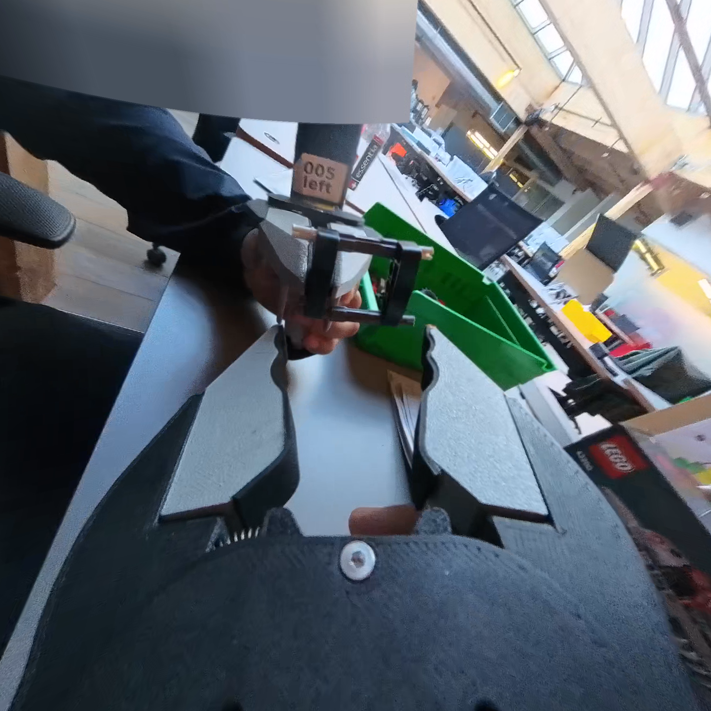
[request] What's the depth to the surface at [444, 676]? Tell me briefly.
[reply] 39 mm, roughly.
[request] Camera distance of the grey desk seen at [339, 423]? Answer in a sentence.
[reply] The depth is 267 mm.
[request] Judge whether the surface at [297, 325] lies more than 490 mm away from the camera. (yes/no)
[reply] no
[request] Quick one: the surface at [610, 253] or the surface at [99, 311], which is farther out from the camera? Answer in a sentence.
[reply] The surface at [610, 253] is the farther one.
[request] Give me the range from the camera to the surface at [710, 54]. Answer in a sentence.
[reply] The depth is 4293 mm.
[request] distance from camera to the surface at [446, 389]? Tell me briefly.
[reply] 94 mm from the camera.
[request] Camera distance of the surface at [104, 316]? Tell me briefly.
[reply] 1008 mm or so.
